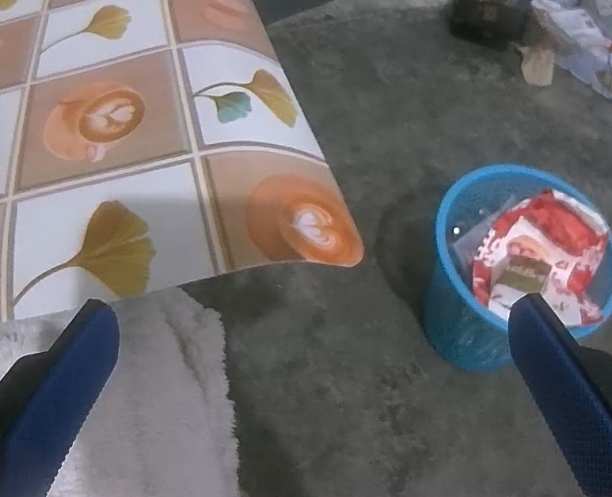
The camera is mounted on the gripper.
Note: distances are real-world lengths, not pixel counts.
The Euclidean distance from point column 237, row 106 to point column 520, row 60 measures 110.6 cm.
When point column 332, row 456 and point column 525, row 333 are compared by camera distance, the farther is point column 332, row 456.
In camera coordinates, point column 104, row 248 has a depth of 18.5 cm.
The vector from point column 45, row 376 to point column 332, row 456 has a length of 56.8 cm.
Ranking point column 237, row 106 and point column 561, row 478 by depth, the farther comes out as point column 561, row 478.
The image puts point column 45, row 376 at a depth of 7.9 cm.
Point column 525, row 333 lies at a distance from point column 561, row 478 of about 64.0 cm.
From the lens, point column 520, row 60 is about 108.3 cm away.
